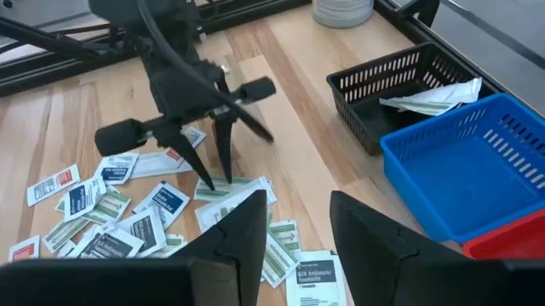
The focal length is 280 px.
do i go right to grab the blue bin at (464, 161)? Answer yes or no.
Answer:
Yes
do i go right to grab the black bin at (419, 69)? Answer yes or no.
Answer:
Yes
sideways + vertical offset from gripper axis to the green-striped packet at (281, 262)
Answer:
The gripper should go 3 millimeters to the left and 141 millimeters down.
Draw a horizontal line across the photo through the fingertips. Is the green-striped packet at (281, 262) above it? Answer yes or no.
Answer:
No.
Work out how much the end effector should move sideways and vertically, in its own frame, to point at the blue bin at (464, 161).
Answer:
The in-plane displacement from the gripper axis to the blue bin at (464, 161) amounts to 206 millimeters to the right and 61 millimeters down.
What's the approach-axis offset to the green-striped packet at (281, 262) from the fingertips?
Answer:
Looks like 121 millimeters.
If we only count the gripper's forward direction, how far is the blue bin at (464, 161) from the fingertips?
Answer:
Approx. 191 millimeters.
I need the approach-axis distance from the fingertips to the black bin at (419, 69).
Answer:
I'd say 292 millimeters.
